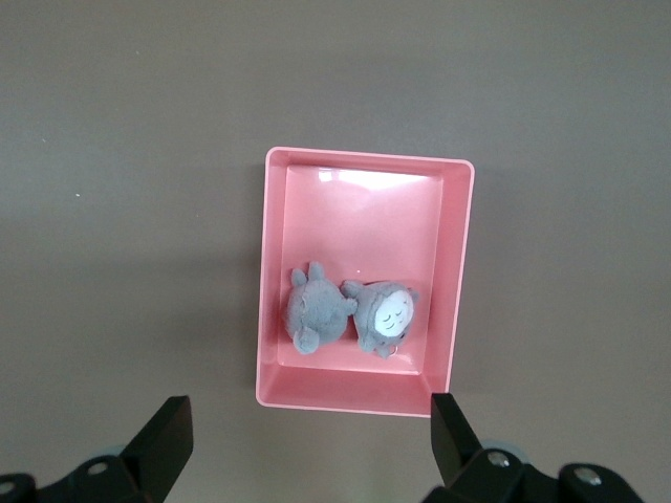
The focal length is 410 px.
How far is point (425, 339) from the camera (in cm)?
60.0
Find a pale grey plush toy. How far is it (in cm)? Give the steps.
Position in the image: (318, 309)
Opposite edges: (292, 290), (339, 338)
Apparent size = √((339 - 292)² + (338 - 290)²) = 67 px
Real size ≈ 8.9 cm
Depth = focal length × real size / apparent size = 410 × 8.9 / 67 = 54.5 cm
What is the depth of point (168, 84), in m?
0.549
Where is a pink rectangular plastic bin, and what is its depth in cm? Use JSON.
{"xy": [379, 217], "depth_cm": 57.3}
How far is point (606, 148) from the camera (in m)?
0.551
